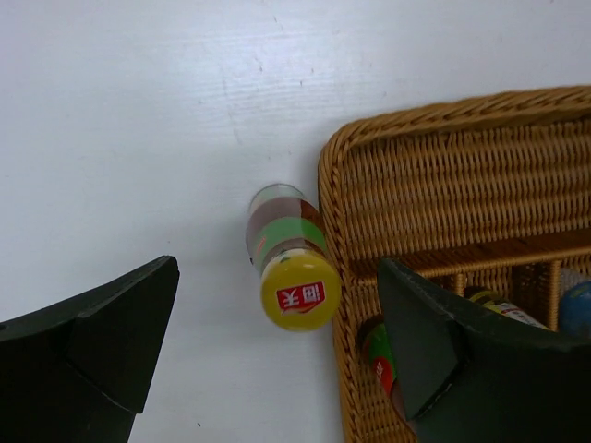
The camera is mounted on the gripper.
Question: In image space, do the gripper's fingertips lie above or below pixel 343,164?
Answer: below

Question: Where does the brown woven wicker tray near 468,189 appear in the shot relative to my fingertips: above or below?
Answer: above

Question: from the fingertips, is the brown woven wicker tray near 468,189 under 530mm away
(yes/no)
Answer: yes

